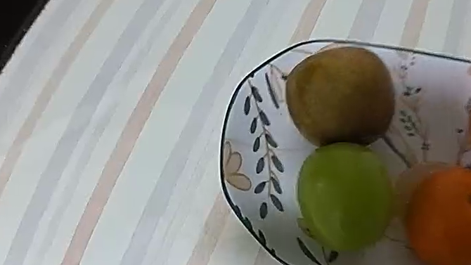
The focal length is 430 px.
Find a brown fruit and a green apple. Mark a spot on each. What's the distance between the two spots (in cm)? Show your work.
Brown fruit: at (338, 92), depth ≈ 23.0 cm
Green apple: at (346, 194), depth ≈ 22.4 cm
Gap in the image plane ≈ 5.5 cm
Depth gap = 23.0 - 22.4 = 0.6 cm
Total distance = sqrt(gap in the image plane^2 + depth gap^2) = sqrt(5.5^2 + 0.6^2) = 5.5 cm
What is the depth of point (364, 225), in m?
0.226
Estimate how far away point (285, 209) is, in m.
0.268
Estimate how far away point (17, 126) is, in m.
0.287
